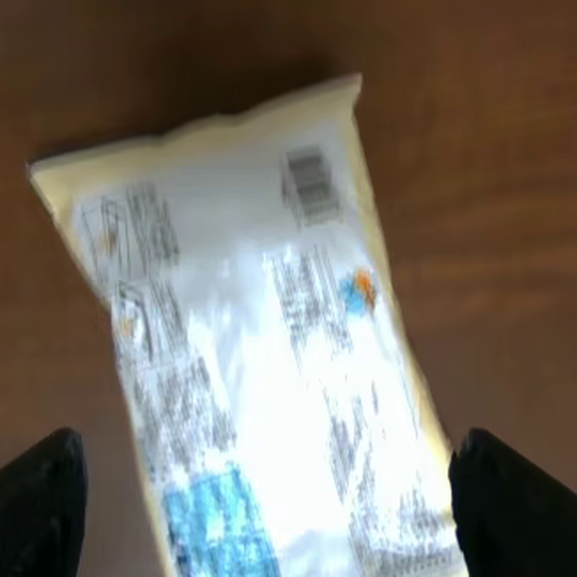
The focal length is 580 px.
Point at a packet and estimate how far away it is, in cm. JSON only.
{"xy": [216, 222], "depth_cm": 20.8}
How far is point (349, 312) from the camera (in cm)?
21.3
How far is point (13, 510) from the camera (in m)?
0.07
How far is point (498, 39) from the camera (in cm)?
26.4
